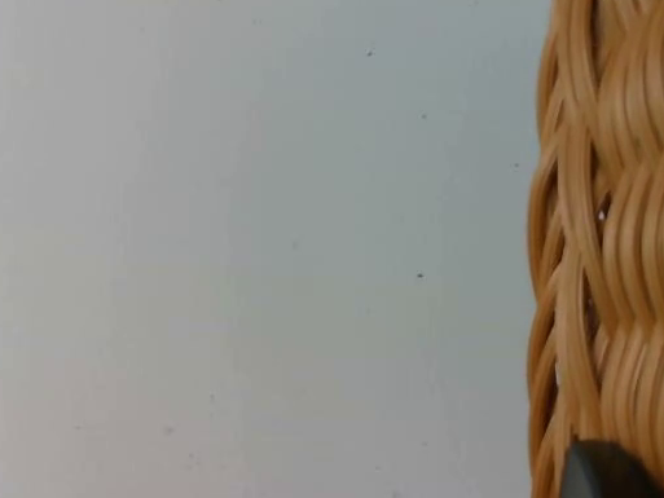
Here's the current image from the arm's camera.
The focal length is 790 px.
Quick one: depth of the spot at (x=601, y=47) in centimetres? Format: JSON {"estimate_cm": 11.7}
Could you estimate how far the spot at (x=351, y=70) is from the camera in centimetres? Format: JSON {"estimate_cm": 30.9}
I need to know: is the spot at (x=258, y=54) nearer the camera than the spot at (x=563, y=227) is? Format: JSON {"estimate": false}
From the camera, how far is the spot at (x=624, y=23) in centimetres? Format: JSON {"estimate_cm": 11.1}
